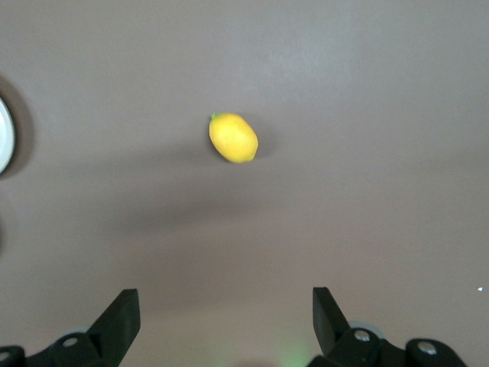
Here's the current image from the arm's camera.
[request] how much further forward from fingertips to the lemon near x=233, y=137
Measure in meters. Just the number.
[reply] 0.306
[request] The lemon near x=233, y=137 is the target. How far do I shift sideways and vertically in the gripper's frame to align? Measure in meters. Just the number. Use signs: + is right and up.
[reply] [-0.006, 0.098]
